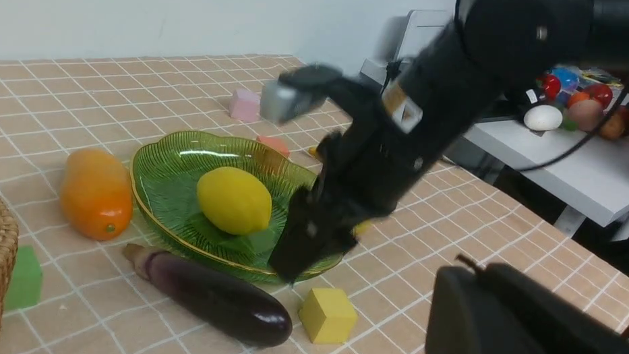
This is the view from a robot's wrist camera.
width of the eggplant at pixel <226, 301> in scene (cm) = 4.0
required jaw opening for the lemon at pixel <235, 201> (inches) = 3.1
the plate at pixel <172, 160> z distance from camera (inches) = 28.8
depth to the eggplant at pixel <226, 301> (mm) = 500
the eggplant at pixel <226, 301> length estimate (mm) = 177
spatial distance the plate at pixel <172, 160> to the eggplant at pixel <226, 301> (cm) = 26.7
